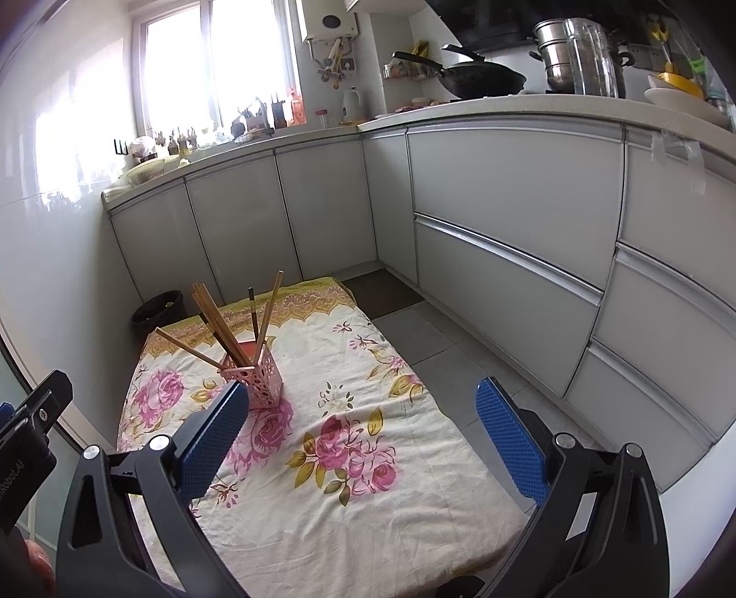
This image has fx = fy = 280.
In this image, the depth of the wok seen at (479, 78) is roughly 0.65 meters.
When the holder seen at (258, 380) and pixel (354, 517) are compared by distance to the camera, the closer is pixel (354, 517).
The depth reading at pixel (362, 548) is 0.24 meters.
